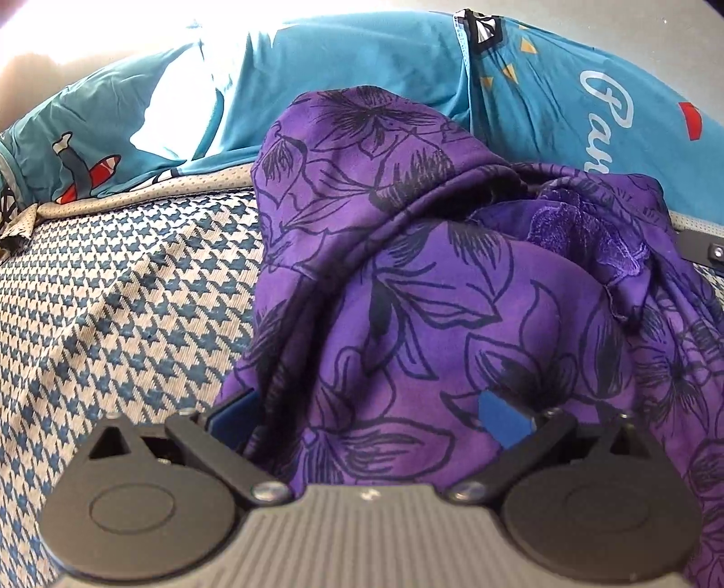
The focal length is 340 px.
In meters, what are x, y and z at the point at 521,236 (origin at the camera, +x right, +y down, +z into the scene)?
(0.083, -0.042, 0.169)

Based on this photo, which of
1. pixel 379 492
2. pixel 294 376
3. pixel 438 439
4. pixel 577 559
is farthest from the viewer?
pixel 294 376

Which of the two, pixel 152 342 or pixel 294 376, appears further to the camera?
pixel 152 342

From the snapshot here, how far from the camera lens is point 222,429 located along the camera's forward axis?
9.9cm

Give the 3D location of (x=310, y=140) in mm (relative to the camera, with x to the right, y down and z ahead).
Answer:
(-40, -116, 204)

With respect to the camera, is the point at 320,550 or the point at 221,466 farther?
the point at 221,466

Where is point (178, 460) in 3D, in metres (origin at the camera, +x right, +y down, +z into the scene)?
(-0.055, 0.042, 0.078)

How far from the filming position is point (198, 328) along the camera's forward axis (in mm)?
203

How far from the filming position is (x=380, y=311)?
16.1 cm

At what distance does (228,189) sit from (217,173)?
0.075 ft

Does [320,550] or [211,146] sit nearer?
[320,550]

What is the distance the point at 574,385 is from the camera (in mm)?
143

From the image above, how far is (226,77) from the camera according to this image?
264mm

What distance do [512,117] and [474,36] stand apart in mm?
94

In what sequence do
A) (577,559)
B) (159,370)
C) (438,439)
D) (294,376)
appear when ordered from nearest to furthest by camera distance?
(577,559) < (438,439) < (294,376) < (159,370)

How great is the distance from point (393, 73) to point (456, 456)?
320mm

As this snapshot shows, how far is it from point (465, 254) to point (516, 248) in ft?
0.09

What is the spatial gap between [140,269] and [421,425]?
0.781 ft

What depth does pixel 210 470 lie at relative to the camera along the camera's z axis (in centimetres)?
6.5

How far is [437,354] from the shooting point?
0.15m

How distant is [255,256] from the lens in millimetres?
240

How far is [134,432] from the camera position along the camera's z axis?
0.07 metres

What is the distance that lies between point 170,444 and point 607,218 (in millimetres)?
262
